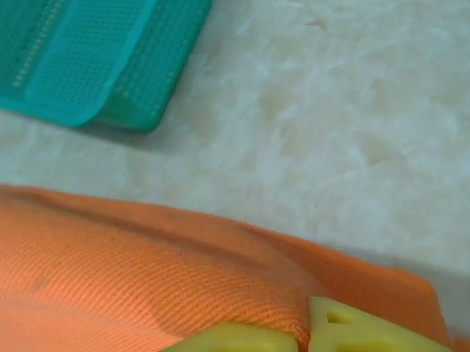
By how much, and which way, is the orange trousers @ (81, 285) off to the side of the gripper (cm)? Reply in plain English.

The arm's lateral step to align the jaws with the orange trousers @ (81, 285) is 4.7 cm to the left.

